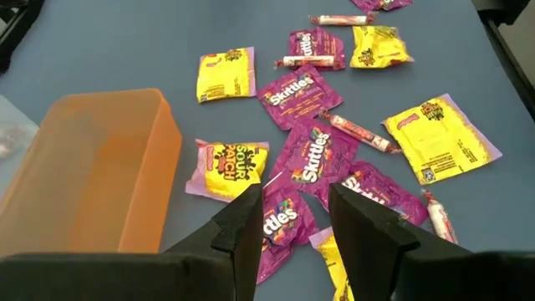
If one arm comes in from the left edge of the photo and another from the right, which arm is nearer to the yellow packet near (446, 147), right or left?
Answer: right
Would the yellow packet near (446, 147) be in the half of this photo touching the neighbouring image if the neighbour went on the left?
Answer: no
